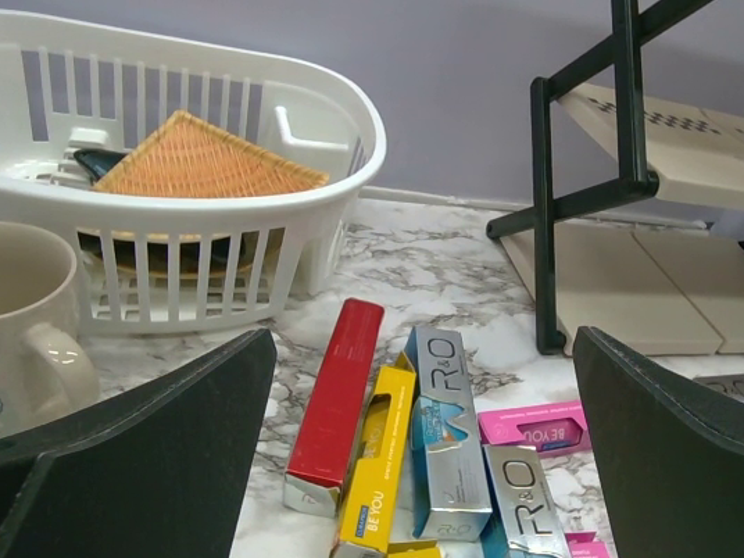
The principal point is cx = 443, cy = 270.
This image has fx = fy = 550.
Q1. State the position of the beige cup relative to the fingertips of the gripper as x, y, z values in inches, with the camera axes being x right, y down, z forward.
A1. (-9.3, 1.9, 7.1)

